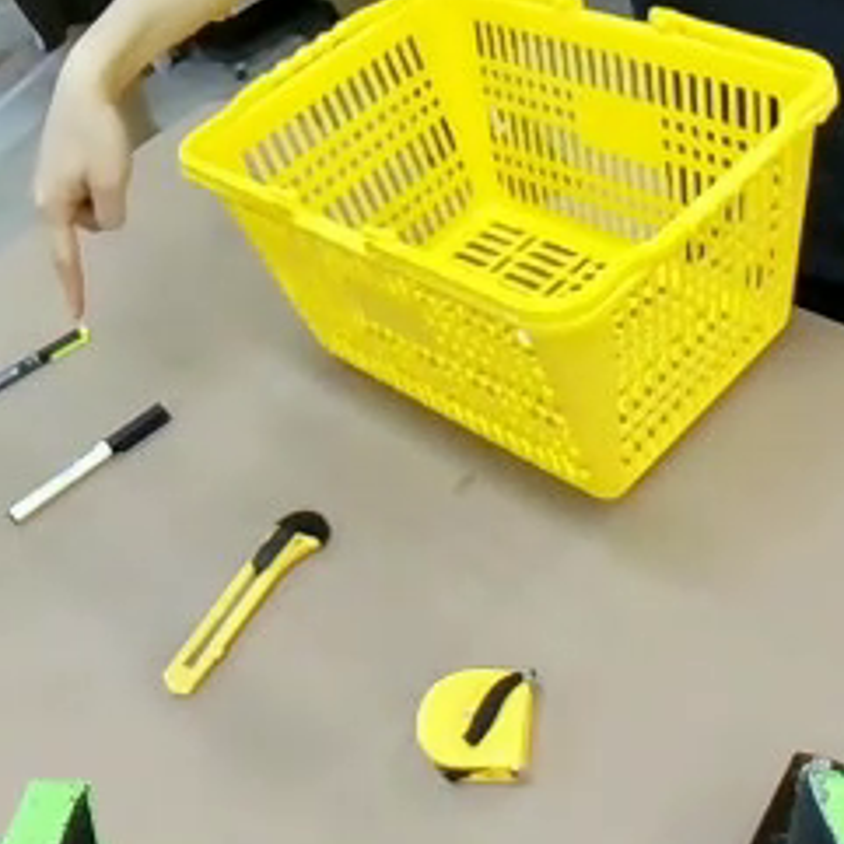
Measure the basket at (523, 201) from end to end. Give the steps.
Real size ≈ 37.2 cm
Edge pixels: (296, 56), (786, 320)
Apparent size = √((786 - 296)² + (320 - 56)²) = 557 px
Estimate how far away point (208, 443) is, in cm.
88.1
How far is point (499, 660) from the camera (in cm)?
69.2
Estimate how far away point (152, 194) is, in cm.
114.7
